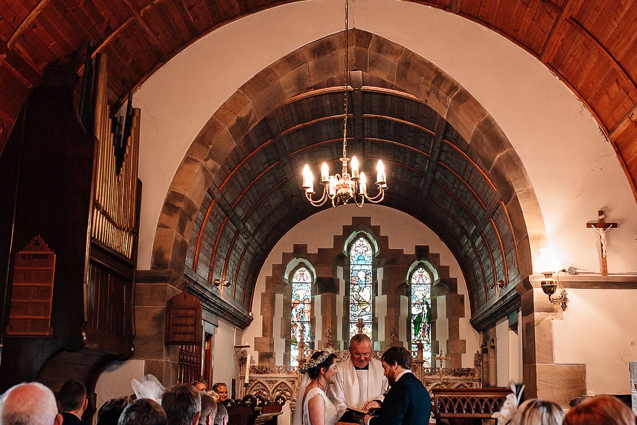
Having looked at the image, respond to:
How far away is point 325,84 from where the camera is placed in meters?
12.0

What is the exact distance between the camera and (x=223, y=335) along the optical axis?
52.7ft

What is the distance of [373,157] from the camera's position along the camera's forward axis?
51.3 feet

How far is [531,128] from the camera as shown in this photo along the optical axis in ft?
30.2

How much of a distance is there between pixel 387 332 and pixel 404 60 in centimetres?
1021

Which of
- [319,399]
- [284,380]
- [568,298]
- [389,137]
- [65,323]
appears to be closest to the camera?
[319,399]

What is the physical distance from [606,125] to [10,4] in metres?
6.15

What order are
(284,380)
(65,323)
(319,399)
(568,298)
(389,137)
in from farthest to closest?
(284,380), (389,137), (568,298), (65,323), (319,399)

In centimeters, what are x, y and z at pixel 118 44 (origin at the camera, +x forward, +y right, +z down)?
(869, -212, -178)

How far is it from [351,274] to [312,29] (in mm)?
10466

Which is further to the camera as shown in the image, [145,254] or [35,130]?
[145,254]

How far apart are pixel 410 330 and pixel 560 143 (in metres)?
10.4

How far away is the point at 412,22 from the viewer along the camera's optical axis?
9.54 m

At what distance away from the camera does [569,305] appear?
8.78m

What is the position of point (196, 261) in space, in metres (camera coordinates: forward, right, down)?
(12.52, -1.85, 0.74)

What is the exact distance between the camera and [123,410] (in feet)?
9.75

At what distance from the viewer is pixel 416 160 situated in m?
14.9

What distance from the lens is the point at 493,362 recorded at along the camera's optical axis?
52.2 feet

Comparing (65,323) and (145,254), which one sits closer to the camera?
(65,323)

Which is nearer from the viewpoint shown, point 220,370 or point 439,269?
point 220,370

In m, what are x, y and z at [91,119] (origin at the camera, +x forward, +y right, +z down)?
(7.64, -2.11, -0.86)

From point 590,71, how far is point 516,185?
4.86 ft

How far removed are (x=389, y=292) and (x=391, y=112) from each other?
267 inches
